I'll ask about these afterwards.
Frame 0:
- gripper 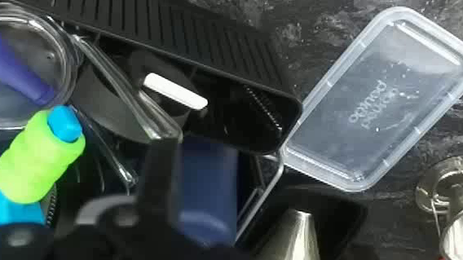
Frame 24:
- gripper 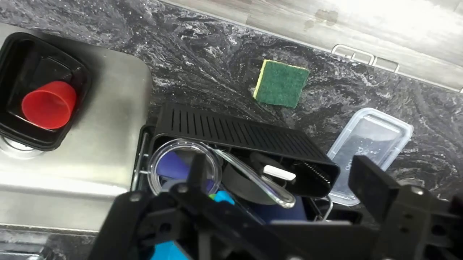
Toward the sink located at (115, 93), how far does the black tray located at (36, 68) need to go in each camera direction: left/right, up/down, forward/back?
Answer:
Right by 13.7 centimetres, down by 4.3 centimetres, forward by 4.8 centimetres
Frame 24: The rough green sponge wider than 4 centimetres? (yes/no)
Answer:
Yes
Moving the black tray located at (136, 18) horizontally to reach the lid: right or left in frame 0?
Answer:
Right
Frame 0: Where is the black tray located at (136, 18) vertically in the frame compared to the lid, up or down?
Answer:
Up
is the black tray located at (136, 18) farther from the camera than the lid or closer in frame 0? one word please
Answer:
Closer
